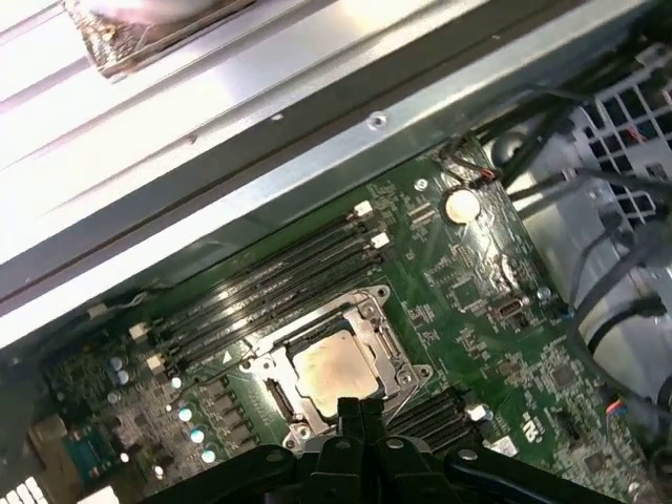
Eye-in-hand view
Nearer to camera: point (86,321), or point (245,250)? Point (86,321)
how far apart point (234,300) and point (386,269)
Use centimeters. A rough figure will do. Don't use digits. Nine centimetres
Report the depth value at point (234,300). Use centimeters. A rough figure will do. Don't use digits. Twenty-five centimetres
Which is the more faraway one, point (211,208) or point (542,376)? Point (542,376)
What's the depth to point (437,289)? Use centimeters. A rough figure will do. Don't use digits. Twenty-five centimetres
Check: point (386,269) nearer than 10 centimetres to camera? Nope
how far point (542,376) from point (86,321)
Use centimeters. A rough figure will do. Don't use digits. Twenty-six centimetres
